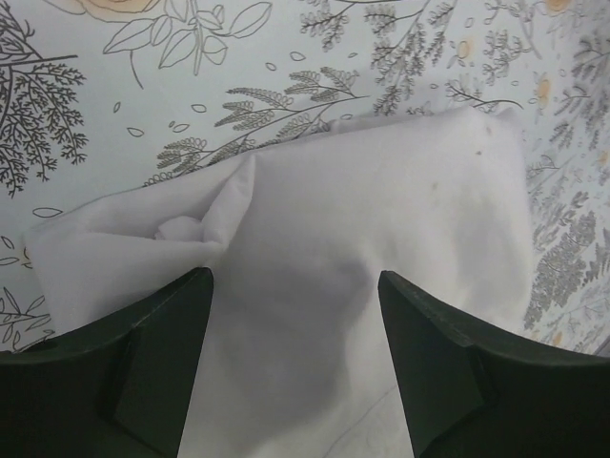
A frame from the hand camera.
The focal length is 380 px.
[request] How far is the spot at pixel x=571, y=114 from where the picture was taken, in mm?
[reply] 285 mm
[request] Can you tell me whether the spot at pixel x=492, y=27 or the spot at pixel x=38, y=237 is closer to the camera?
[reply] the spot at pixel x=38, y=237
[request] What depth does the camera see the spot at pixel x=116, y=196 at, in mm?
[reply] 133 mm
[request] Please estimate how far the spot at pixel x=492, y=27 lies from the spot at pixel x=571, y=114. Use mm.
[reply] 128 mm
